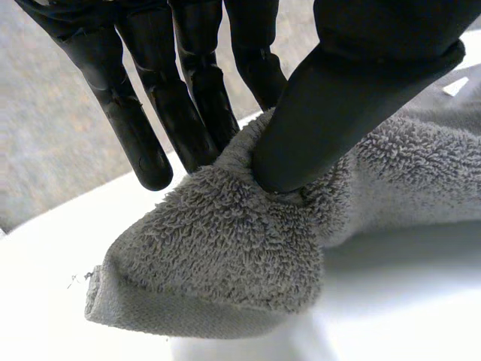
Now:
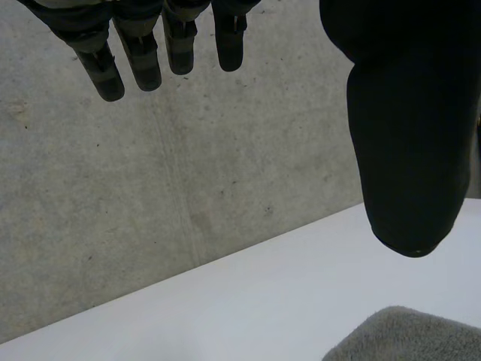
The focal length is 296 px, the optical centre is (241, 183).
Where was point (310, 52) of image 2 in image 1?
out of view
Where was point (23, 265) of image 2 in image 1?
[81, 133]
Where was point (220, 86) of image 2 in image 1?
out of view
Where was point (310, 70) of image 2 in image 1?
out of view
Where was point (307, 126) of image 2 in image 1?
out of view
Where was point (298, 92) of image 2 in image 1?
out of view
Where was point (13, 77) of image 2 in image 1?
out of view
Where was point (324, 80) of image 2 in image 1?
out of view
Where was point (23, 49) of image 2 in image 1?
out of view
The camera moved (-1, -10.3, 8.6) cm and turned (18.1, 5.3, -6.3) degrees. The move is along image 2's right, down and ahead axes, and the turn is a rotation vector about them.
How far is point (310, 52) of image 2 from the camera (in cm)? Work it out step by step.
In image 1: out of view, so can't triangulate
Depth ≈ 79.4 cm
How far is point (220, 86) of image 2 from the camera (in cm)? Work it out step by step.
In image 1: out of view, so can't triangulate
Depth ≈ 69.3 cm
